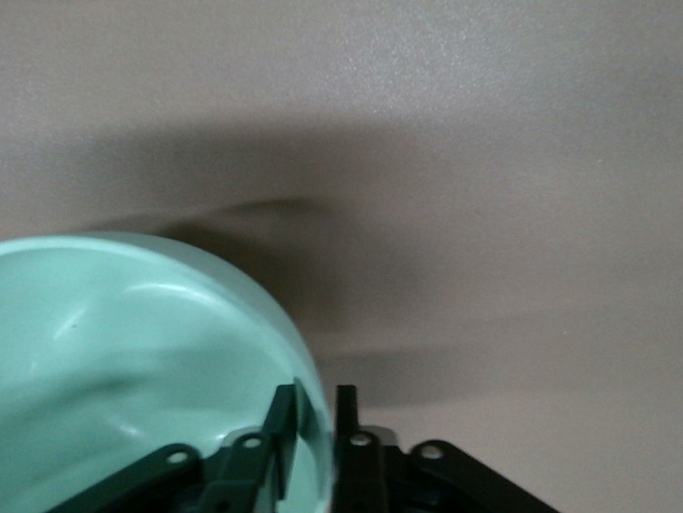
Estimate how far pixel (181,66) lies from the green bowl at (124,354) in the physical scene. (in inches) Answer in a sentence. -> It's about 4.2 in.
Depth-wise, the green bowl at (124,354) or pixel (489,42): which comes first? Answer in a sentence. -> It looks like pixel (489,42) is nearer.
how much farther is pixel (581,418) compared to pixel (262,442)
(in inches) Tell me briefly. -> 2.3 in.
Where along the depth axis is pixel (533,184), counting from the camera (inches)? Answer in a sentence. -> I'd say 5.7 in.
